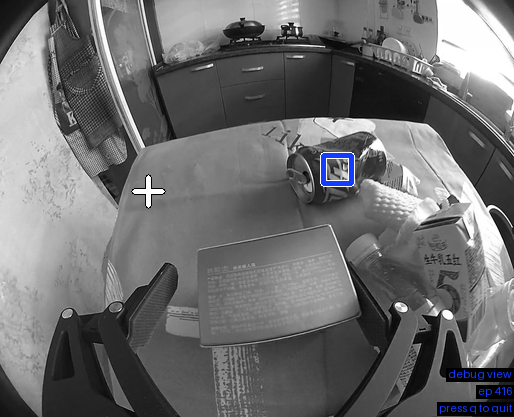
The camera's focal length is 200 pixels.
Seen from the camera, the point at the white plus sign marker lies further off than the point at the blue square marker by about 7 cm.
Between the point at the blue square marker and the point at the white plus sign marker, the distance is 24 cm.
